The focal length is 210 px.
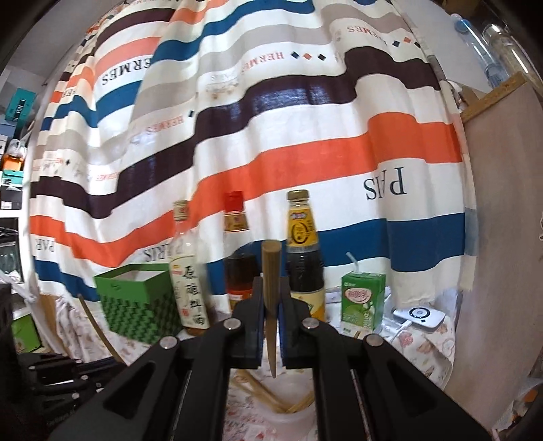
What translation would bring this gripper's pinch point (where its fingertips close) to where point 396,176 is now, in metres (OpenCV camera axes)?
(0.152, -0.101, 0.084)

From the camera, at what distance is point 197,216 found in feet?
1.169

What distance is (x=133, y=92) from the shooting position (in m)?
0.336

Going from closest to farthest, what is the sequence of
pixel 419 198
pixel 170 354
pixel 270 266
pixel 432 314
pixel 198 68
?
pixel 170 354 → pixel 270 266 → pixel 419 198 → pixel 432 314 → pixel 198 68

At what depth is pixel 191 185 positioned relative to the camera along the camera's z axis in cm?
40.6

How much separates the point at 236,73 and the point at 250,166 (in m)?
0.199

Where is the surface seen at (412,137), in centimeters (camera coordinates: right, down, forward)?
(18.2, -11.7, 20.1)

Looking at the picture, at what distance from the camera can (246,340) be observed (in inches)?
2.78

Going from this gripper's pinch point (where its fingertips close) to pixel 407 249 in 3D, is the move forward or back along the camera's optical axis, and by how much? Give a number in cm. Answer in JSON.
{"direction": "forward", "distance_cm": 8.5}

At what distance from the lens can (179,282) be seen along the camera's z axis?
1.092 feet

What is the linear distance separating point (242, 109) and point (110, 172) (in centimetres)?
38.0

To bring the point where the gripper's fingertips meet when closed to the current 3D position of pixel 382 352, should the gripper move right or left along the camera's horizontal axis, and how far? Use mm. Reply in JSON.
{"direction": "right", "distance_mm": 36}

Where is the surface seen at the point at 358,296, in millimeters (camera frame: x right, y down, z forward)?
(135, 104, 287)

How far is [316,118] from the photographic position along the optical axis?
29.3cm

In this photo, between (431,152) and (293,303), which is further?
(431,152)

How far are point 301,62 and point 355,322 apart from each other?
455 mm

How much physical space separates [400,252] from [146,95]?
20.85 inches

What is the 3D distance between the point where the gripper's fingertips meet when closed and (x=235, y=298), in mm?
209

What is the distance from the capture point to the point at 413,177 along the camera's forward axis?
0.202m

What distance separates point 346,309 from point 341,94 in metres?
0.363

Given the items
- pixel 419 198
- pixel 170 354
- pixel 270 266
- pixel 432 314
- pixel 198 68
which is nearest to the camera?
pixel 170 354

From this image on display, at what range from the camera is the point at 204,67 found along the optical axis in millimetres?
319

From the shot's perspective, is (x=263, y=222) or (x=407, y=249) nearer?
(x=407, y=249)

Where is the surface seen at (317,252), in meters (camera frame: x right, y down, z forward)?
(0.068, 0.033, 0.291)

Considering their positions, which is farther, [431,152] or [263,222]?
[263,222]

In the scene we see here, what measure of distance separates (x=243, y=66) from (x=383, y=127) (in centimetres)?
27.4

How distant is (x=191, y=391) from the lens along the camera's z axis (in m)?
0.040
